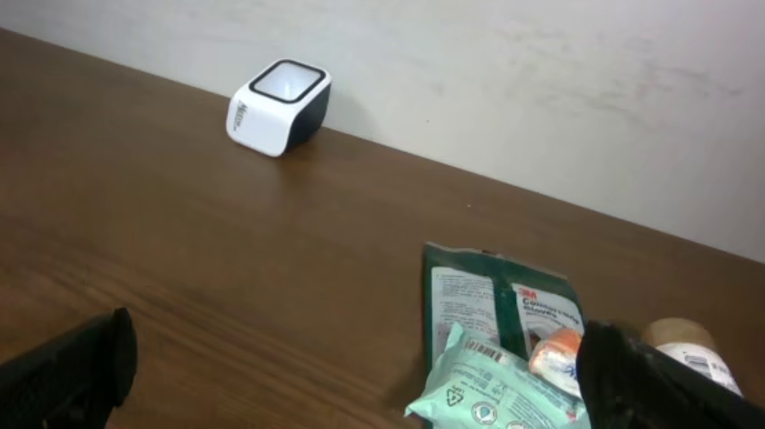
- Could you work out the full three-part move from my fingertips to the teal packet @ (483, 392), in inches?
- That's 3.0 in right, 5.6 in down and 4.2 in forward.
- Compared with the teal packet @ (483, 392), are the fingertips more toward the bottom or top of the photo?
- The fingertips are nearer the top of the photo than the teal packet @ (483, 392).
